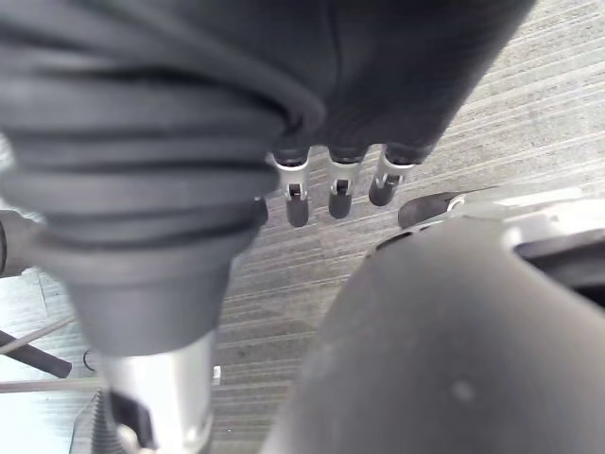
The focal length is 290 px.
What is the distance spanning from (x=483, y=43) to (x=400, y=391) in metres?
0.082

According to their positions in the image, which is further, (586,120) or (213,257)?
(586,120)

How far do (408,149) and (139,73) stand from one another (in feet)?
0.331

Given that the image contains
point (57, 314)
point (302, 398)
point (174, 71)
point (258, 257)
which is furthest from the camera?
point (57, 314)

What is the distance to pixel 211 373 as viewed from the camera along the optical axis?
62 mm

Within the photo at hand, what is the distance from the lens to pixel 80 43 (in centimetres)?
3.3

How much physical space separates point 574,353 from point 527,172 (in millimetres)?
557

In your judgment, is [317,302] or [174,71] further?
[317,302]

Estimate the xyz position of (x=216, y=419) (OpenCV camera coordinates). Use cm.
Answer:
(-21.8, 50.3, 79.4)

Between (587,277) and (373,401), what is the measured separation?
0.080 m

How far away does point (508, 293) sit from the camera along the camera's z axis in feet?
0.263

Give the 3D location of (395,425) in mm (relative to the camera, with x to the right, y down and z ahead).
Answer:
(22, 40, 61)

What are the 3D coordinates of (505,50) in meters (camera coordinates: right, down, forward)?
(0.352, -0.314, 0.470)

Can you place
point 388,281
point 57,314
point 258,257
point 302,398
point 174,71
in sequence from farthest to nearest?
point 57,314
point 258,257
point 388,281
point 302,398
point 174,71

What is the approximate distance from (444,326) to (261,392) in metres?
0.762

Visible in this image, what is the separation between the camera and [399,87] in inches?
2.97

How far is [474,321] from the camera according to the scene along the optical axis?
0.076m

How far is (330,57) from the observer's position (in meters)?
0.062

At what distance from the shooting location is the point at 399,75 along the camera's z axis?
73 millimetres

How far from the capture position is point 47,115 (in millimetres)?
35

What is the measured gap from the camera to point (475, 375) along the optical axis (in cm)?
6.3

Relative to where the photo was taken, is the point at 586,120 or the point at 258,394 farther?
the point at 258,394

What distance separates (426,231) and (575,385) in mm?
91
